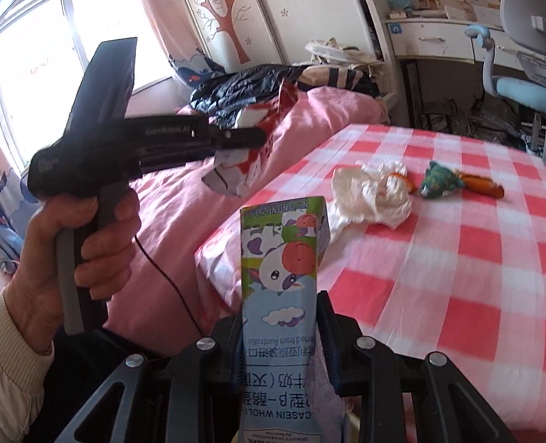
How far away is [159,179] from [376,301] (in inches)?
21.96

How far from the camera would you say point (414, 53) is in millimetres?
786

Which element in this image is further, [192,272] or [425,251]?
[192,272]

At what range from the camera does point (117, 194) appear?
0.131 metres

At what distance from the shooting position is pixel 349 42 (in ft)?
3.037

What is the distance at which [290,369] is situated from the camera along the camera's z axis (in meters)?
0.072

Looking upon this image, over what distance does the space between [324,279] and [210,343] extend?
17.3 centimetres

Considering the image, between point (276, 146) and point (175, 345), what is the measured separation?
1.392ft

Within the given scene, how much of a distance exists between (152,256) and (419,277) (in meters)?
0.347

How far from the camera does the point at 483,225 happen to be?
0.203 meters

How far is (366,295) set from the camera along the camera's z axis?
0.656 ft

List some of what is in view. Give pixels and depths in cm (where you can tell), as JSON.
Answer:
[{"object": "window", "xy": [52, 57]}, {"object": "upside-down milk carton", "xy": [286, 313], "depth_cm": 8.3}]

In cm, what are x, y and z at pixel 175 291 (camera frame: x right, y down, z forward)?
(-14.5, 10.0, 32.3)

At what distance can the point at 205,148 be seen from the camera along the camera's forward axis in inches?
5.59

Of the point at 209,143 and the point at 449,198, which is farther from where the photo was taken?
the point at 449,198

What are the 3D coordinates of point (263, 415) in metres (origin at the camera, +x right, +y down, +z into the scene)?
(-0.005, 0.069, 0.065)

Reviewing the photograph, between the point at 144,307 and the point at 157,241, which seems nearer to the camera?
the point at 144,307

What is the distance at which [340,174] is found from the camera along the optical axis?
301 mm
